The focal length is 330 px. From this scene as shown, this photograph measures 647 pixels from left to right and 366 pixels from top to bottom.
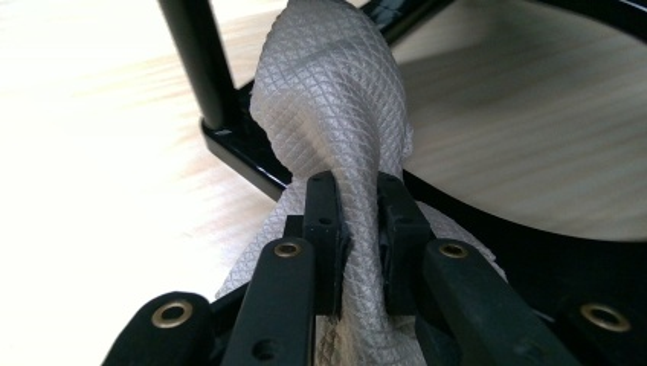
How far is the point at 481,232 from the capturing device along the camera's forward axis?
0.365 feet

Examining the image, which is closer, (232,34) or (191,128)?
(191,128)

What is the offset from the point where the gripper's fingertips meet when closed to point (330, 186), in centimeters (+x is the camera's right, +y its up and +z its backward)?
(-0.9, 0.6, 3.2)

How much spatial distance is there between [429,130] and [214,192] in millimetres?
102

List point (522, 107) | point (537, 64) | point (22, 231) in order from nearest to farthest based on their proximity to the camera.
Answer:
point (22, 231)
point (522, 107)
point (537, 64)

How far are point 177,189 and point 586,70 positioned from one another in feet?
0.728

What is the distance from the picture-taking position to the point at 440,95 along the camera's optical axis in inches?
6.71

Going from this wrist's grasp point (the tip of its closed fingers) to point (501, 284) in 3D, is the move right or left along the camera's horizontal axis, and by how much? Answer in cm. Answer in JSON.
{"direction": "right", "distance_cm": 1.7}

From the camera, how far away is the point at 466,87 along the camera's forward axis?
0.174 meters

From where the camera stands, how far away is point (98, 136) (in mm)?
160

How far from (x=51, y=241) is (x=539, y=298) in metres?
0.171

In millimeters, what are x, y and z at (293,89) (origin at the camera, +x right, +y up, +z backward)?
(-7, 23, -82)

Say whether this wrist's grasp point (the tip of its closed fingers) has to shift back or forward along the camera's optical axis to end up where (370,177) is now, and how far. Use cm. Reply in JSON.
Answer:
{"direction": "back", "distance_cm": 3.3}

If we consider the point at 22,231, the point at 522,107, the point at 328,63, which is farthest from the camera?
the point at 522,107

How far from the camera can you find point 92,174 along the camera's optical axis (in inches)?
5.77

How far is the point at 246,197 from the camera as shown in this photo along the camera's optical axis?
13.8 centimetres

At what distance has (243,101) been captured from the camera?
145mm

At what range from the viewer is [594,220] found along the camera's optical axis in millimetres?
128

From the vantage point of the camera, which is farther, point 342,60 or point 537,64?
point 537,64

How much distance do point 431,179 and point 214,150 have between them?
0.312 ft

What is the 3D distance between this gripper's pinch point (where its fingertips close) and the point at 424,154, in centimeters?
5.3

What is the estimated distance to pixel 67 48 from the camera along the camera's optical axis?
204mm

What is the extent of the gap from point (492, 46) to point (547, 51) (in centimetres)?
3.2

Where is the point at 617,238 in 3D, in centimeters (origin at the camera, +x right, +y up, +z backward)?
(11.1, -2.1, -12.4)

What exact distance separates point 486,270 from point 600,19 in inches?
9.70

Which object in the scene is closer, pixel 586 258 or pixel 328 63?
pixel 328 63

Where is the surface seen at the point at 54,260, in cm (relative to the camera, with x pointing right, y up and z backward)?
(-10.1, -2.9, -12.4)
